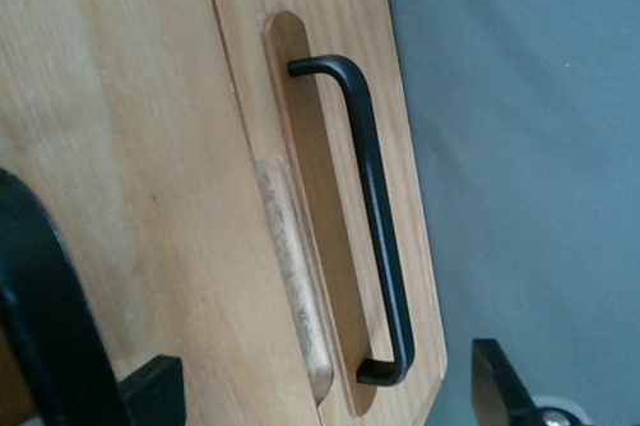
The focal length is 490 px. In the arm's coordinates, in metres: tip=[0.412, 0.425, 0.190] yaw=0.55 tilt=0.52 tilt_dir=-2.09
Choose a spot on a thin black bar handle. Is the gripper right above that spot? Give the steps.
Thin black bar handle: at (374, 373)
Where the gripper would land: (479, 153)
Offset right in the image ≈ -0.017 m
Offset up in the image ≈ -0.082 m
Image right, in the arm's axes = (cos(yaw), sin(yaw)) = (cos(0.55), sin(0.55)) = (0.853, 0.523)
Image up, in the arm's axes = (-sin(yaw), cos(yaw)) = (-0.523, 0.853)
Move = offset right × image right + offset up × image up = -0.017 × (0.853, 0.523) + (-0.082) × (-0.523, 0.853) = (0.028, -0.079) m
New position = tip + move = (0.412, 0.425) + (0.028, -0.079) = (0.440, 0.346) m
Length of the move = √(0.028² + (-0.079)²) = 0.084 m
Lined up (within 0.02 m)? 0.084 ≥ 0.02, so no
